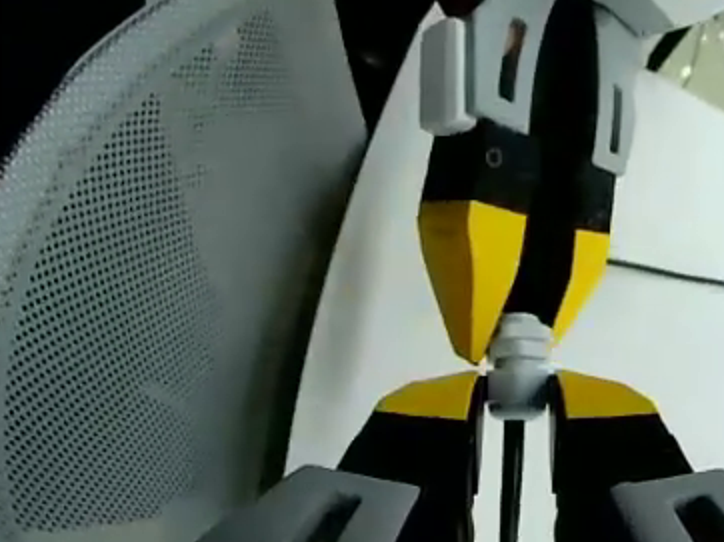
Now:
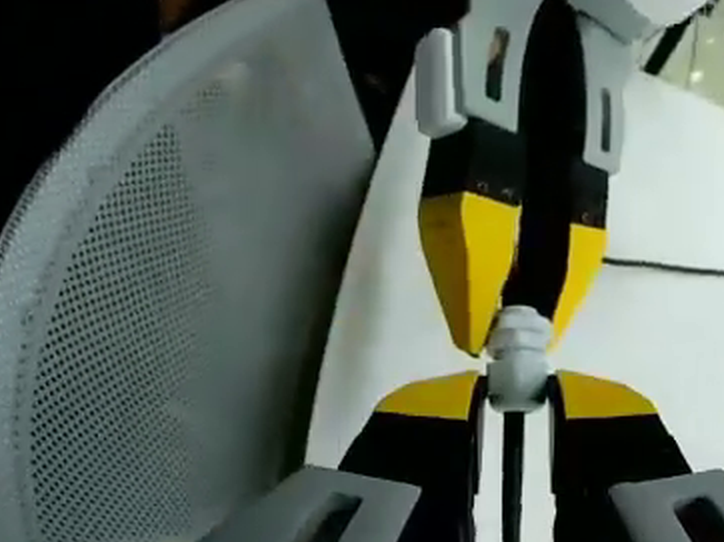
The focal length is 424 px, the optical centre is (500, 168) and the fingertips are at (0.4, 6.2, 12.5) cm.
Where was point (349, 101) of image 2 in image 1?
[344, 78]
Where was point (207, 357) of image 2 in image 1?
[188, 337]
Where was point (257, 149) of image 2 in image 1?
[246, 123]
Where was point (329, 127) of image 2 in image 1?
[321, 104]
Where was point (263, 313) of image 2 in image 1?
[247, 293]
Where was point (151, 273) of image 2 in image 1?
[133, 250]
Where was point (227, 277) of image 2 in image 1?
[211, 256]
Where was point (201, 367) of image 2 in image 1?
[181, 347]
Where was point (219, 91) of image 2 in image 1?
[210, 57]
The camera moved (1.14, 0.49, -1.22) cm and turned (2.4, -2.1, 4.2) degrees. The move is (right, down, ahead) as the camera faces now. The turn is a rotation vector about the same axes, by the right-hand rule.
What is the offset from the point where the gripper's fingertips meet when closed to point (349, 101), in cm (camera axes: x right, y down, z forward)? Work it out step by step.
In image 1: (344, 78)
Lens distortion: too large to triangulate
Estimated depth ~ 31.9 cm
Right of the camera ~ -12.1 cm
Down from the camera ~ -5.4 cm
Offset = (right, down, depth) - fingertips = (-12.1, -5.4, 31.9) - (0.4, 6.2, 12.5) = (-12.5, -11.6, 19.4) cm
Between the fingers? no
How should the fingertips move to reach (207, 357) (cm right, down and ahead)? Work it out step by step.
In image 1: (188, 337)
Lens distortion: too large to triangulate
Estimated depth ~ 17.9 cm
Right of the camera ~ -16.6 cm
Down from the camera ~ 10.6 cm
Offset = (right, down, depth) - fingertips = (-16.6, 10.6, 17.9) - (0.4, 6.2, 12.5) = (-17.0, 4.4, 5.4) cm
Between the fingers? no
